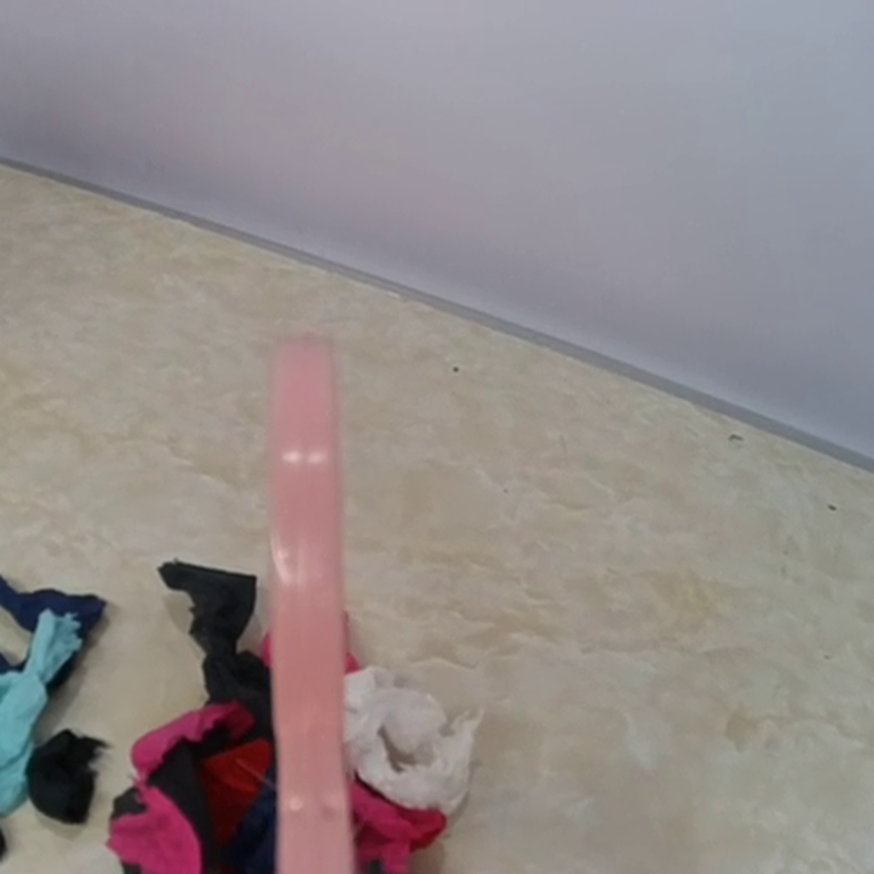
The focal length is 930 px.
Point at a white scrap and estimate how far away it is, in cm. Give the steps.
Position in the image: (405, 747)
Edges: (380, 791), (425, 694)
Size in pixels = sqrt((425 - 380)^2 + (791 - 694)^2) = 107 px
Physical size: about 3.9 cm
Distance = focal length * physical size / size in pixels = 930 * 3.9 / 107 = 33.9 cm
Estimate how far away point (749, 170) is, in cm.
50.5
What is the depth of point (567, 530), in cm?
46.1
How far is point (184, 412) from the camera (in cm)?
49.3
